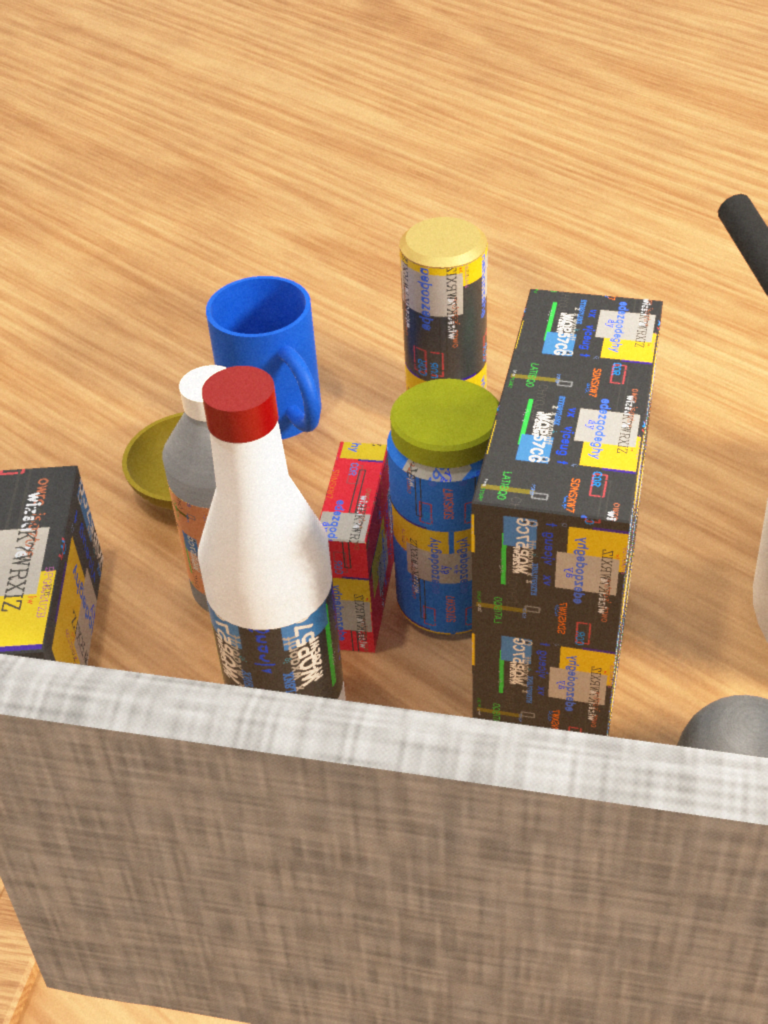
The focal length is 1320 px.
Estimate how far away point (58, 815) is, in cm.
39.4
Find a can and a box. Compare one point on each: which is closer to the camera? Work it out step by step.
Can: at (444, 301), depth ≈ 79.6 cm
Box: at (359, 541), depth ≈ 67.8 cm
Comparison: 67.8 < 79.6
Answer: box
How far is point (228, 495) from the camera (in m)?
0.567
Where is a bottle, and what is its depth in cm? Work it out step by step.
Location: (264, 551)
Edge pixels: (199, 544), (324, 529)
Size in pixels = √((324 - 199)² + (544 - 529)²) = 126 px
True size ≈ 5.7 cm
Depth = focal length × true size / size in pixels = 1320 × 5.7 / 126 = 59.7 cm
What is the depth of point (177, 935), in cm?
42.9
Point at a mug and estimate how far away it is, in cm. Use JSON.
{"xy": [270, 349], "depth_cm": 82.3}
